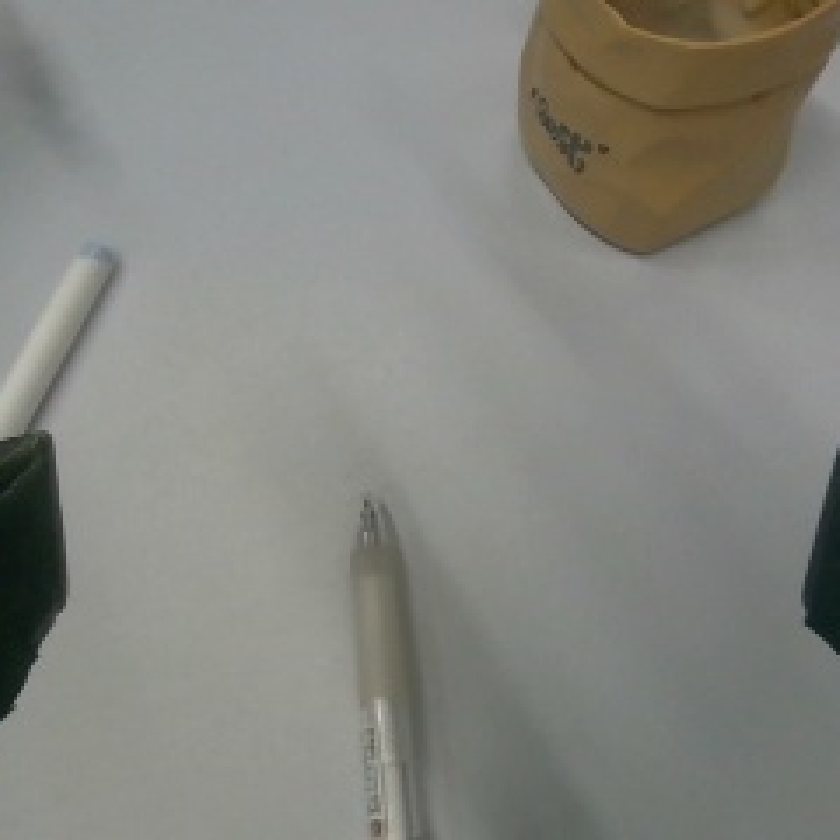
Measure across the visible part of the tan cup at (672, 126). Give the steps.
Real span ≈ 7.6 cm
Endpoints: (523, 126), (792, 126)
Span in pixels = 792 − 523 = 269 px
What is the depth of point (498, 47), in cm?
29.3
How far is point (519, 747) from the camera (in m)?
0.180
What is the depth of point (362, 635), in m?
0.194
